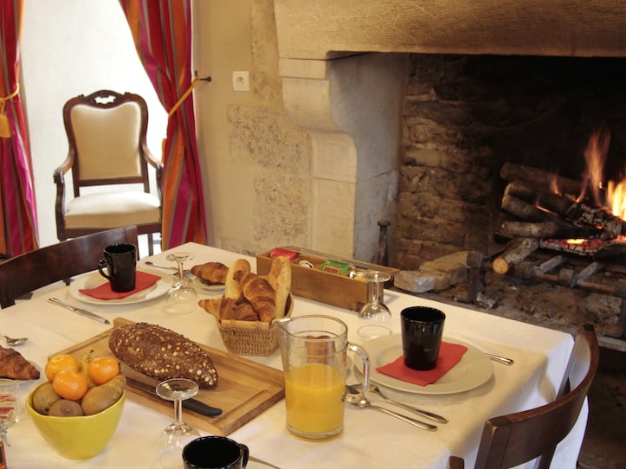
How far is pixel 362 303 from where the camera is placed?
1.72 metres

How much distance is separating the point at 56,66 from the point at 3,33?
0.40m

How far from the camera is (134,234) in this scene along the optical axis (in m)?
2.20

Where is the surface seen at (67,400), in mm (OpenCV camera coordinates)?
(-369, 249, 1141)

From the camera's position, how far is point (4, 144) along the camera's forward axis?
413 centimetres

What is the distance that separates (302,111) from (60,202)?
1277 mm

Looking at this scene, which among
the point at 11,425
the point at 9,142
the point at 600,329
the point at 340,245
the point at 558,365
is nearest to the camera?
the point at 11,425

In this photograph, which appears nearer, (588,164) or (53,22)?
(588,164)

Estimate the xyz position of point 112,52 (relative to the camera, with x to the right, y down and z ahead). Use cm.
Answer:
(-117, -107, 457)

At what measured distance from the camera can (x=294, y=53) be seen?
117 inches

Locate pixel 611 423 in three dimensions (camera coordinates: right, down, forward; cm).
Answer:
(100, 64, 275)

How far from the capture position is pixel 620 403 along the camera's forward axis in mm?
2769

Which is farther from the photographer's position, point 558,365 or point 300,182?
point 300,182

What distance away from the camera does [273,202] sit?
348cm

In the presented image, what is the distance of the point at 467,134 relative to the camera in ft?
10.4

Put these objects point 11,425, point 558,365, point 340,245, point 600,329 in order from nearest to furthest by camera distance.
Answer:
1. point 11,425
2. point 558,365
3. point 600,329
4. point 340,245

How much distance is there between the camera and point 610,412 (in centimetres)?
278

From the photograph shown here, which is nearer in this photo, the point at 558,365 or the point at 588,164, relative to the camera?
the point at 558,365

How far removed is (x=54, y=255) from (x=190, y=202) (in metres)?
1.65

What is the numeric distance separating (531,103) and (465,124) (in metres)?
0.26

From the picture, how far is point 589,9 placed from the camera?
2.35 meters

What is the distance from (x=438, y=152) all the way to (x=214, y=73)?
1.04 metres

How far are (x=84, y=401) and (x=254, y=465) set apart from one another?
10.6 inches
